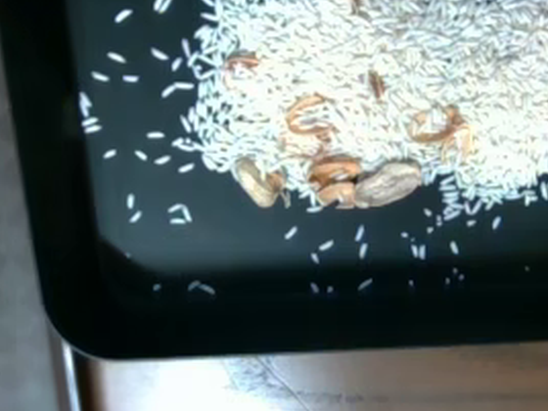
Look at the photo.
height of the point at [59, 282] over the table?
Roughly 0.024m.
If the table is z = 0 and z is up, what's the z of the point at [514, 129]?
Roughly 0.000m.
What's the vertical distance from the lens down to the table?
Roughly 0.265m.
